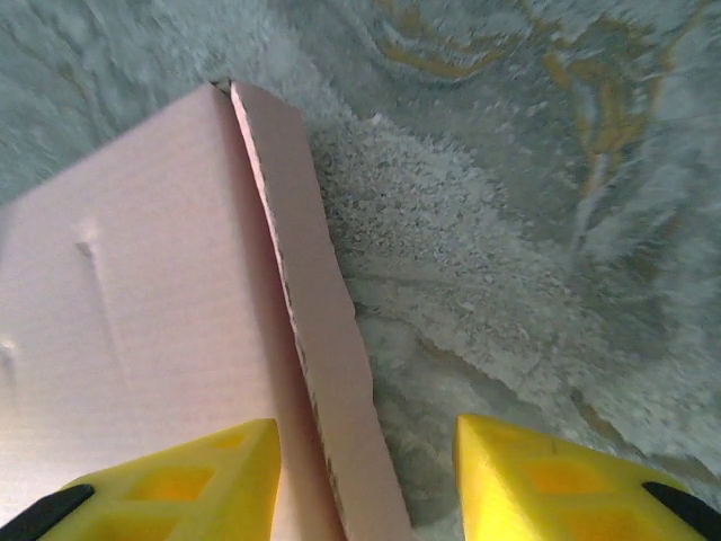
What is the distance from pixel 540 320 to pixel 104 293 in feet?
0.402

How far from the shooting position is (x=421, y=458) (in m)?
0.128

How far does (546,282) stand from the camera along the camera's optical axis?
108 millimetres

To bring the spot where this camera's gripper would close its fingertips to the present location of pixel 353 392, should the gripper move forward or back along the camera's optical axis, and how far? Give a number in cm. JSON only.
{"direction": "forward", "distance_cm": 2.3}

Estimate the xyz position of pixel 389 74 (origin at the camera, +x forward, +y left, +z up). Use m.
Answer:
(0.122, -0.008, 0.054)

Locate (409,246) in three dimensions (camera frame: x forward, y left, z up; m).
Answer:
(0.124, -0.013, 0.007)

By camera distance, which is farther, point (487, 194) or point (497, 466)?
point (487, 194)

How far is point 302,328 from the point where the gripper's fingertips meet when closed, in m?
0.028

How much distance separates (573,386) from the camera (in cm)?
10.8

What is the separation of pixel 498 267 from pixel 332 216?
0.168ft

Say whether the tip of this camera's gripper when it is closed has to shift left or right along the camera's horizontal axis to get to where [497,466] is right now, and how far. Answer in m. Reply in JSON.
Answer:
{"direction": "right", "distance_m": 0.020}

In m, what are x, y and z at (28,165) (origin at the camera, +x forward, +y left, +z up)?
(0.205, 0.157, 0.050)

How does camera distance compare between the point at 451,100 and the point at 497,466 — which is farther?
the point at 451,100

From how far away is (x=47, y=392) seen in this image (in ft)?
0.494

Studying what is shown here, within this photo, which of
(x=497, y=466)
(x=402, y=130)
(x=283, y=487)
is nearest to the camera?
(x=497, y=466)

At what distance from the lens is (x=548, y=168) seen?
106mm

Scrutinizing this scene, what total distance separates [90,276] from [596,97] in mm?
145

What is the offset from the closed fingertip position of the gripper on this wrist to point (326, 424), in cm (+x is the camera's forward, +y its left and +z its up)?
(0.8, 0.9, 0.0)

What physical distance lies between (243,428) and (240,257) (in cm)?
3.8

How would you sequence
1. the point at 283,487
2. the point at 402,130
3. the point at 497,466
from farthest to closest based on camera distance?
1. the point at 402,130
2. the point at 283,487
3. the point at 497,466

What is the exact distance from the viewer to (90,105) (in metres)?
0.181

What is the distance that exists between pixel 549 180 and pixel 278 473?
0.300ft

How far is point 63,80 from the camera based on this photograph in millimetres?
187

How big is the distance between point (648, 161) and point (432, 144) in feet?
0.166

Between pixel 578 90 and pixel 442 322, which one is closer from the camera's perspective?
pixel 578 90

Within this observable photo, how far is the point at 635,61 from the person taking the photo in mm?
96

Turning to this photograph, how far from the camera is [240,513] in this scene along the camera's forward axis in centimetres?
6.8
